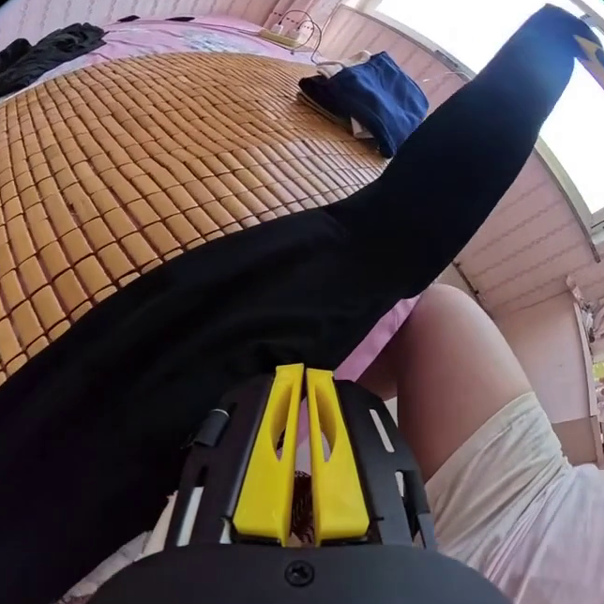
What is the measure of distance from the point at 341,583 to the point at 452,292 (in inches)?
18.83

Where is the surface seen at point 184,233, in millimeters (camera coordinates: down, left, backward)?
(-80, 127, -275)

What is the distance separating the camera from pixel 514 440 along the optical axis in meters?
0.21

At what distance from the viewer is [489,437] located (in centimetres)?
22.1

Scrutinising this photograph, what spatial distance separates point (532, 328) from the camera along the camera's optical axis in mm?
1373

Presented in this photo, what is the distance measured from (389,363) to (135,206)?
1.485 feet

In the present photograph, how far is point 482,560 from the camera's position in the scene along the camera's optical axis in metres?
0.11

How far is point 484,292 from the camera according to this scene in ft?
5.85

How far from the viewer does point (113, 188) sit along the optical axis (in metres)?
0.27

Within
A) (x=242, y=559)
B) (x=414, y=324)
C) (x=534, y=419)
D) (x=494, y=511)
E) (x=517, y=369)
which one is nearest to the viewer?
(x=242, y=559)

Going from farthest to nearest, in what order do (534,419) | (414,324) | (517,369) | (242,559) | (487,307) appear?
(487,307), (414,324), (517,369), (534,419), (242,559)

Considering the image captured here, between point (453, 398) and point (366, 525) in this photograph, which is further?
point (453, 398)

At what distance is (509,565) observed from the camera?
0.09 meters

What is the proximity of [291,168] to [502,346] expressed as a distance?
42.7cm

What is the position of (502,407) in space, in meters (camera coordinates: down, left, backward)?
(0.113, -0.242, -0.242)

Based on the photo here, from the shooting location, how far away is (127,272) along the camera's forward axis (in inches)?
8.92

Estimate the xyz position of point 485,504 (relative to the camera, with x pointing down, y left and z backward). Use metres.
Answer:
(0.189, -0.187, -0.169)

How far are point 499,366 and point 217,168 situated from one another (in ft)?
1.54

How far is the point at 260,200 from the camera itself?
351mm

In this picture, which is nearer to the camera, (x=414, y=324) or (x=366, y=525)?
(x=366, y=525)

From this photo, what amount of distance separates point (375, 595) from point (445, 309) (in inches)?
16.89

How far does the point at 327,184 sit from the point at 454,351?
0.33m

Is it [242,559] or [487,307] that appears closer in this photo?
[242,559]
